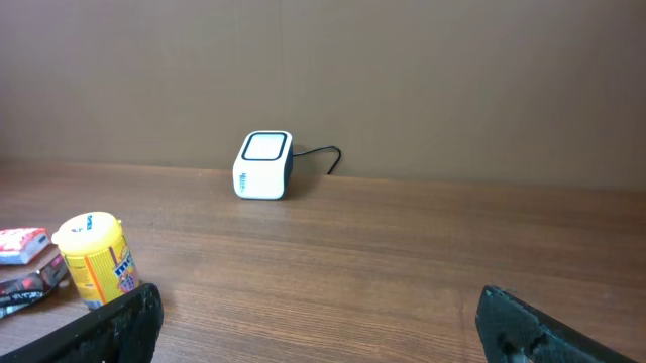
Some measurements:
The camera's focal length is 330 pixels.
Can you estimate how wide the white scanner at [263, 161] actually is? It's about 10.0 centimeters across.
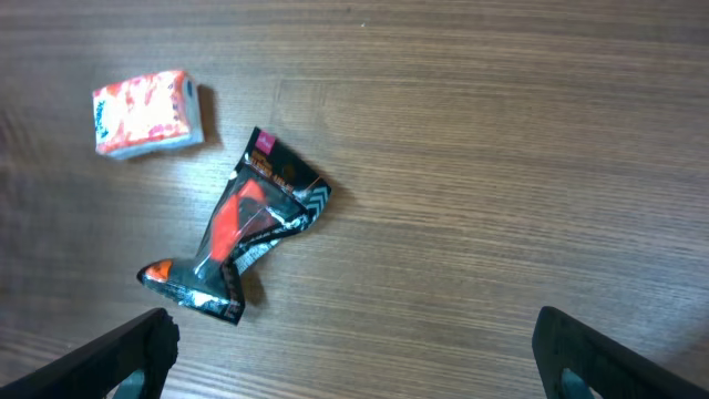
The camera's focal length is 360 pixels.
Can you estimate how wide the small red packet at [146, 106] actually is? It's about 7.2 centimeters across.
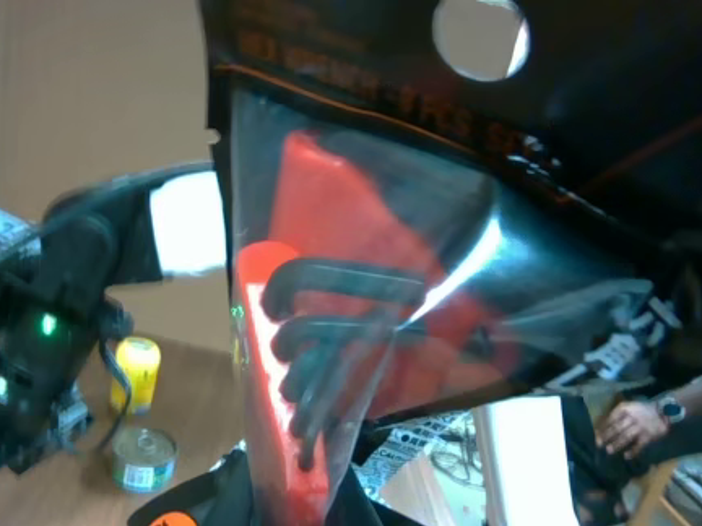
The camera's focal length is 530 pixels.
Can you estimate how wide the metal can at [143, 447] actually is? It's about 6.6 centimeters across.
